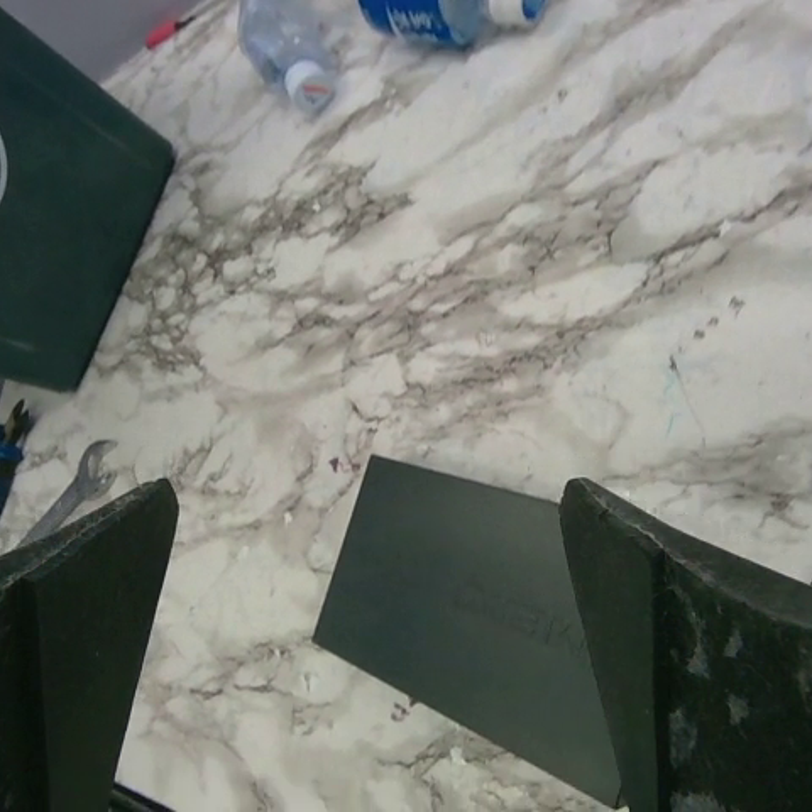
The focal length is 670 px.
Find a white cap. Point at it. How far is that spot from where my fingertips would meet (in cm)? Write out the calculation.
Where the fingertips would meet: at (364, 498), depth ≈ 14.9 cm
White cap: at (308, 83), depth ≈ 47.9 cm
Forward = object depth - fingertip depth = 47.9 - 14.9 = 33.0 cm
Right of the fingertips ≈ -5.4 cm
Down from the fingertips ≈ -25.7 cm
Total distance = sqrt(forward^2 + right^2 + down^2) = sqrt(33.0^2 + (-5.4)^2 + (-25.7)^2) = 42.2 cm
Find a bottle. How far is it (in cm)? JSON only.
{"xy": [281, 46], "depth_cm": 50.1}
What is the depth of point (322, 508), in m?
0.387
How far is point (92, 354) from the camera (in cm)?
61.5
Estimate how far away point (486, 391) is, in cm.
34.1
